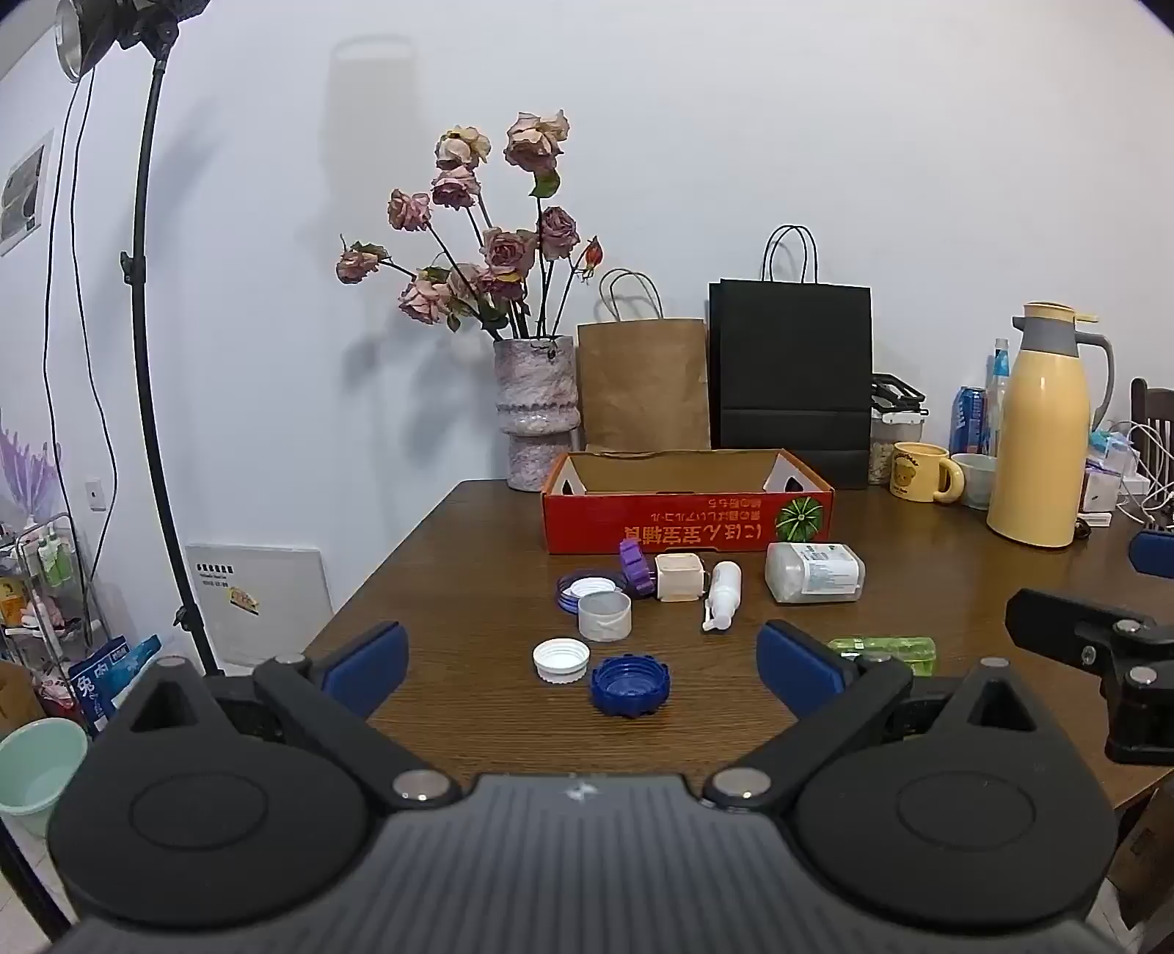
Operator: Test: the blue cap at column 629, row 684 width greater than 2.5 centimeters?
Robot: yes
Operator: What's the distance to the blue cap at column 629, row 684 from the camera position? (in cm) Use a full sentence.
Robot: Relative to the camera, the blue cap at column 629, row 684 sits at a depth of 35.9 centimeters.
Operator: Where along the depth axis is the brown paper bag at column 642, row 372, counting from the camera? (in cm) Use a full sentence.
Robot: The z-distance from the camera to the brown paper bag at column 642, row 372 is 86.0 centimeters.
